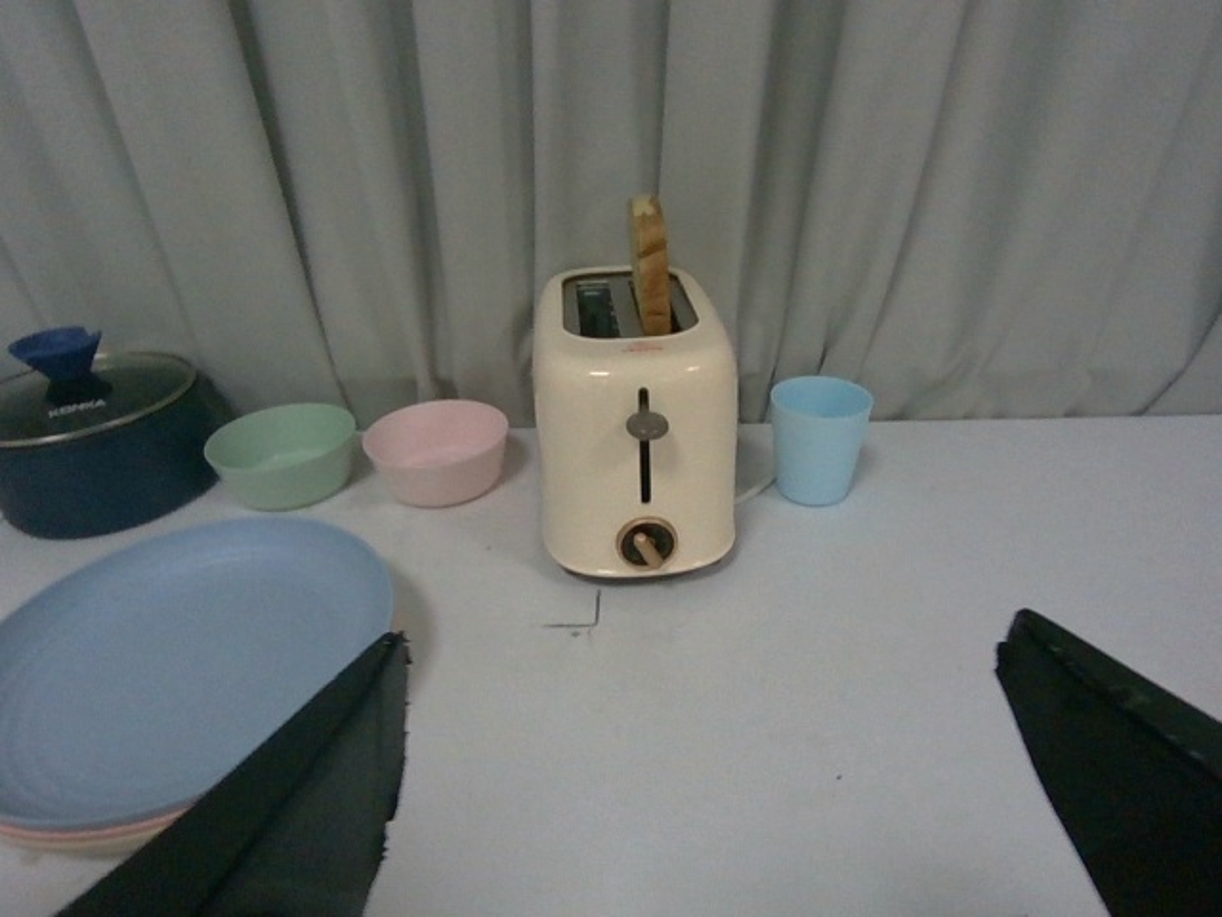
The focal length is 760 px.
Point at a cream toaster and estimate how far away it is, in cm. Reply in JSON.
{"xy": [634, 405], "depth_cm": 44.6}
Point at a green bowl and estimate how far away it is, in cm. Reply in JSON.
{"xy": [308, 469], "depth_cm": 60.5}
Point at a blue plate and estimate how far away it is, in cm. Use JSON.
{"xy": [149, 667], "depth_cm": 46.1}
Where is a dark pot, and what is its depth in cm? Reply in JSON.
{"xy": [104, 440], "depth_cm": 56.6}
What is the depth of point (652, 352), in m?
0.454
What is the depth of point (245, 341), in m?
0.663
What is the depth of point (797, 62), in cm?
55.0
